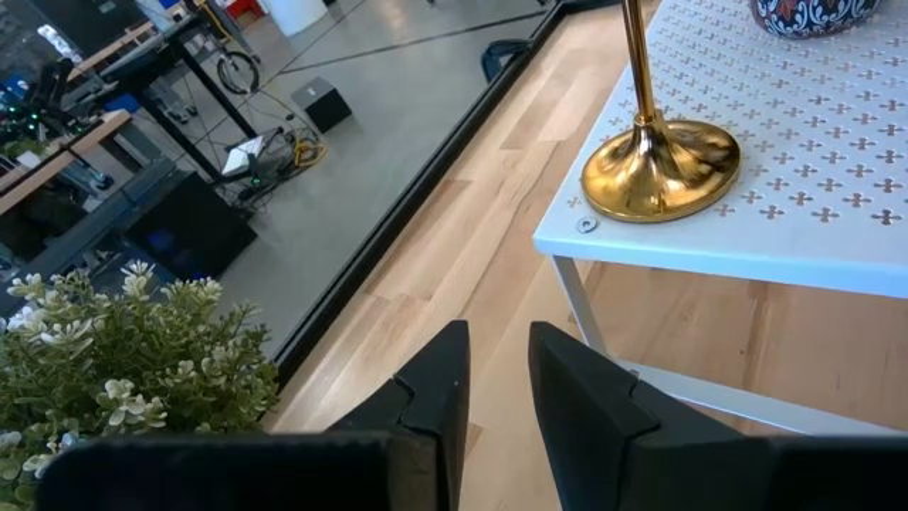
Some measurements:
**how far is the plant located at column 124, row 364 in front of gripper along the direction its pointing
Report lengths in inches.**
The along-axis distance from the fingertips to the plant located at column 124, row 364 works out to 4.7 inches.

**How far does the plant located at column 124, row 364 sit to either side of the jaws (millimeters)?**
The side-to-side move that centers the gripper on the plant located at column 124, row 364 is 195 millimeters to the left.

